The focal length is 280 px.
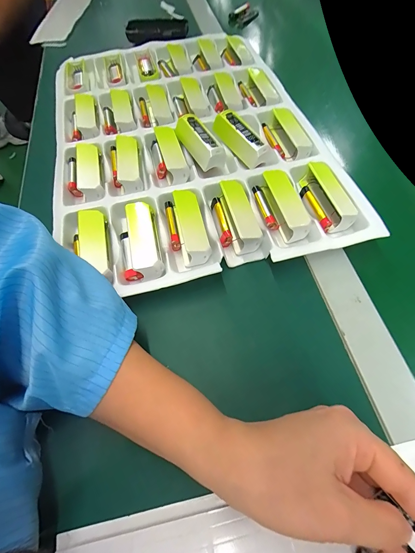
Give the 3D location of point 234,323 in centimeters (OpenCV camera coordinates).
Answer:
(2.5, 4.3, 25.7)

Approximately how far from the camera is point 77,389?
168mm

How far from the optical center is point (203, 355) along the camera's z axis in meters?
0.249

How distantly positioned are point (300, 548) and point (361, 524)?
6.8 cm

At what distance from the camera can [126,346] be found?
0.189 meters

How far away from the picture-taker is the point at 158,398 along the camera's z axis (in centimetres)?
17.0

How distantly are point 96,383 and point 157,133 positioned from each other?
299 millimetres

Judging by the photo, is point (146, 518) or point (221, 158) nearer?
point (146, 518)

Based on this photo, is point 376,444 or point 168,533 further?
point 168,533

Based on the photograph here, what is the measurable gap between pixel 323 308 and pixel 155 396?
0.536 ft

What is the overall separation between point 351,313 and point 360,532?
15.8 cm

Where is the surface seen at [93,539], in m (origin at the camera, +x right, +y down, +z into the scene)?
(-0.073, 0.169, 0.180)

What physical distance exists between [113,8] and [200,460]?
3.052 feet

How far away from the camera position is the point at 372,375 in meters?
0.225

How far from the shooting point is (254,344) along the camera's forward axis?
0.249 m

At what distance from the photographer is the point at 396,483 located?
14.7cm

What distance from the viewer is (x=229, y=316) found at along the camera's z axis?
258 mm

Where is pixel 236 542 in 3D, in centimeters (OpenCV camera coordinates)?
(1.8, 16.6, 17.5)

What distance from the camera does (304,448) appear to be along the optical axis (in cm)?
14.5

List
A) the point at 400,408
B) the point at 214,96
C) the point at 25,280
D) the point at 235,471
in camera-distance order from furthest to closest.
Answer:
the point at 214,96 > the point at 400,408 > the point at 25,280 > the point at 235,471

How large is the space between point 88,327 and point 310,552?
194 mm

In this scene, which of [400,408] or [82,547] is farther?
[400,408]

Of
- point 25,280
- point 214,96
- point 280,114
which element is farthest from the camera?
point 214,96
